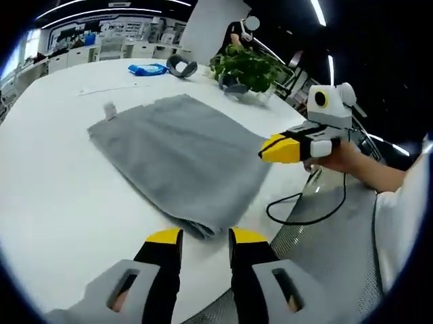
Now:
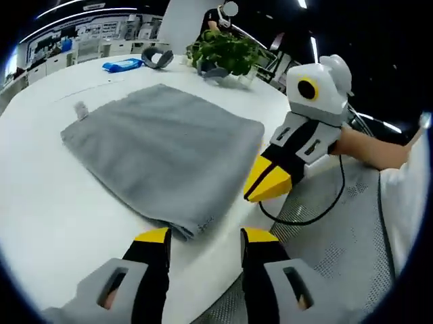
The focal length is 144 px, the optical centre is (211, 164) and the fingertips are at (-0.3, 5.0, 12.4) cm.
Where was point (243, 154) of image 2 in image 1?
[258, 170]
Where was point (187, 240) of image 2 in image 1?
[205, 239]
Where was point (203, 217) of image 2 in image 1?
[222, 220]
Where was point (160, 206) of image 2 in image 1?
[182, 207]
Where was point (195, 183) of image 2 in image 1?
[215, 192]
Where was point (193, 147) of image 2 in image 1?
[213, 159]
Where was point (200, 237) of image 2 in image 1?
[219, 237]
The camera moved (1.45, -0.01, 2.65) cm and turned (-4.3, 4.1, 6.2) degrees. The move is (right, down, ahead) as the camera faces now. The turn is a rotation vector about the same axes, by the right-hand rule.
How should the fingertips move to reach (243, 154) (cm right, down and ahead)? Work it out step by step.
In image 1: (258, 170)
Lens distortion: small
Without the rotation = (258, 170) rotated by (4.3, -4.1, -6.2) degrees = (247, 155)
Shift in x = 247 - 243 = 4 px, too small to triangulate
Depth ≈ 28.0 cm
Right of the camera ≈ 6.5 cm
Down from the camera ≈ -2.0 cm
Offset = (right, down, depth) - fingertips = (6.5, -2.0, 28.0) - (-0.3, 5.0, 12.4) = (6.8, -7.0, 15.6) cm
Would closing now pinch that exact spot? no
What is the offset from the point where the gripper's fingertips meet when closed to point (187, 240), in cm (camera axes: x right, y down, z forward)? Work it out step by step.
In image 1: (205, 239)
Lens distortion: too large to triangulate
Depth ≈ 14.8 cm
Right of the camera ≈ -2.7 cm
Down from the camera ≈ 8.8 cm
Offset = (right, down, depth) - fingertips = (-2.7, 8.8, 14.8) - (-0.3, 5.0, 12.4) = (-2.4, 3.8, 2.4) cm
Would closing now pinch that exact spot? no
